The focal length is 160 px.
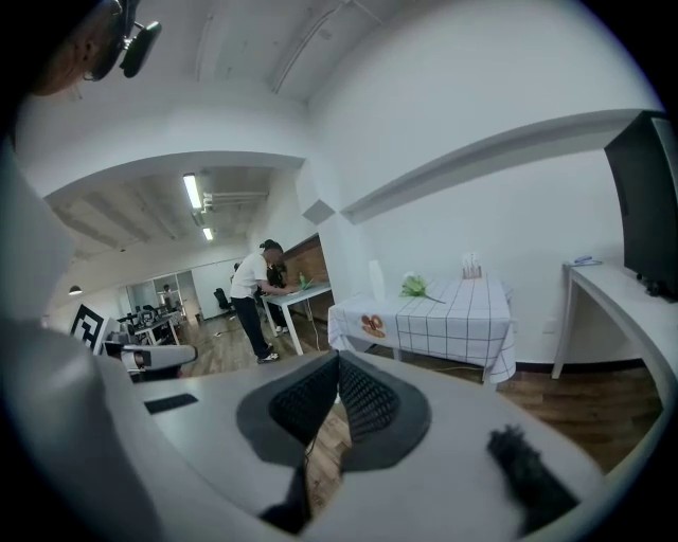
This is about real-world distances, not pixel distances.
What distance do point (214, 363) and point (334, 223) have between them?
8.532ft

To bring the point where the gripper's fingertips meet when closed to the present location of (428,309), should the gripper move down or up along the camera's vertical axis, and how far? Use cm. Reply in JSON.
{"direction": "down", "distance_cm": 9.1}

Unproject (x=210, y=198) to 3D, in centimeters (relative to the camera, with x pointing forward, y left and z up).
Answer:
(242.8, 254.5, 141.9)

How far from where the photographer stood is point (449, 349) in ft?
1.458

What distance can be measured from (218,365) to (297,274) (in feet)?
6.635

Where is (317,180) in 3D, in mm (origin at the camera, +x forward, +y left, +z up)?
(1427, 235, 888)

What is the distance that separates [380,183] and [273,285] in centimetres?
224.2

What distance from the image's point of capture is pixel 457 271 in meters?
0.963

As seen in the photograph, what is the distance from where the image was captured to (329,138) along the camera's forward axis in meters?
1.360

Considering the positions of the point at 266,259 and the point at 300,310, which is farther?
the point at 300,310

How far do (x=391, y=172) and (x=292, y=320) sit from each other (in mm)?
3217

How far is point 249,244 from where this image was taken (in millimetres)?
5619

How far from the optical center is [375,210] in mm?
1380

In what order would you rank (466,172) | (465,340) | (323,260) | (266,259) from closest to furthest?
(465,340)
(466,172)
(266,259)
(323,260)

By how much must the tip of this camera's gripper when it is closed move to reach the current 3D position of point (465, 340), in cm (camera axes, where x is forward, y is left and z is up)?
(29.7, -39.6, -16.4)

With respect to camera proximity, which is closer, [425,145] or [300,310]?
[425,145]

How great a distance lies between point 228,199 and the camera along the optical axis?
9.092 feet

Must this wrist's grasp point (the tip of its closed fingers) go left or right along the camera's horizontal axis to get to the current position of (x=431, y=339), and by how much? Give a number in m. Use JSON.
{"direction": "right", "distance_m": 0.321}

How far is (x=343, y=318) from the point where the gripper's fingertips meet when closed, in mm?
740

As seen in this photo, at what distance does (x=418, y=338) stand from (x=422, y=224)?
2.869 feet

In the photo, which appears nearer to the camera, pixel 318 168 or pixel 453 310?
pixel 453 310

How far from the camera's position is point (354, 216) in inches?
62.87

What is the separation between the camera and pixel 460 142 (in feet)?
2.030

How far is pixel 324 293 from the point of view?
2412 millimetres

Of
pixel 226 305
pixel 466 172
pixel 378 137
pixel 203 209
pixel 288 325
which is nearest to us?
pixel 466 172

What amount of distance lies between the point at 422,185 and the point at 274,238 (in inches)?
122.46

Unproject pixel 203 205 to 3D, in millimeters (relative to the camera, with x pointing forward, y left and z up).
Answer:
(2628, 2914, 1392)
